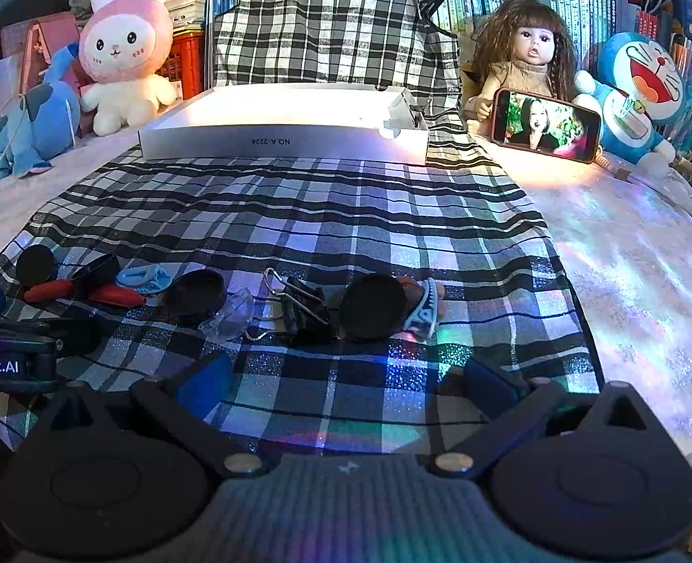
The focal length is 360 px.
Q1. How far away does the black binder clip near (303,310) sit from the point where this was shot, in cm?
A1. 16.4 centimetres or so.

Q2. How far away does the black disc near (373,307) sit from the point where this was shot, in cm?
A2. 16.8 centimetres or so.

Q3. How far away does the phone near (543,124) sit from the point where this was shot, in cm?
A3. 40.0 centimetres or so.

Q4. How far away does the surface at (135,183) sit from the point where this was shot, in cm?
A4. 29.4 centimetres or so.

Q5. How far away does the surface at (326,36) sit from the point where this was shot, in cm?
A5. 47.2 centimetres or so.

Q6. How far away does the surface at (305,433) sit from the point where this was shot, in cm?
A6. 13.0 centimetres or so.

Q7. Judge whether the doll near (523,59) lies more than 20 centimetres away from the camera. Answer yes or no.
A7. yes

